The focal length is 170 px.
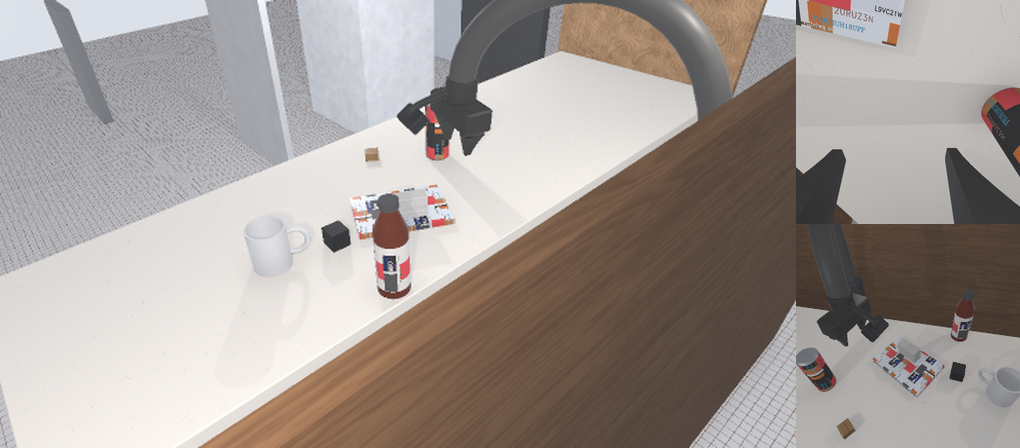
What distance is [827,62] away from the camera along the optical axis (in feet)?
0.514

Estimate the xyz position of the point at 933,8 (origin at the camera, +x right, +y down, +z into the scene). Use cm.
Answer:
(2.1, -8.4, 13.4)

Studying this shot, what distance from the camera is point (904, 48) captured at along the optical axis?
0.499ft

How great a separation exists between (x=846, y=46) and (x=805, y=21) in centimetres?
3.4

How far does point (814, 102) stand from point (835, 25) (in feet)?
0.300

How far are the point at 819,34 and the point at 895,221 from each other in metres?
0.397

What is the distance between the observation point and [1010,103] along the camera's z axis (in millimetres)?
159

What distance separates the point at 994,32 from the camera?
147mm

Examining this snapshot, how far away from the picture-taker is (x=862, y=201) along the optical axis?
317 millimetres

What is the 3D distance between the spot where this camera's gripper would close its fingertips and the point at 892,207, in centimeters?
28.5

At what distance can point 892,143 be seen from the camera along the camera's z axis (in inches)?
8.87

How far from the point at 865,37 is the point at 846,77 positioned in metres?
0.050

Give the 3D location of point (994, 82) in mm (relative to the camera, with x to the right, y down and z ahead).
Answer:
(91, -31, 176)

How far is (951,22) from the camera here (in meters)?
0.141

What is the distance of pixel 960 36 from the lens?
0.148 meters

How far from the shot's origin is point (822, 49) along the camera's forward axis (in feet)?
0.490

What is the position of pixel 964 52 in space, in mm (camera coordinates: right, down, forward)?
(53, -56, 156)

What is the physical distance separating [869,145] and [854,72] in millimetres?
106

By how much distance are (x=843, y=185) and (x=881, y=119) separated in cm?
16.3
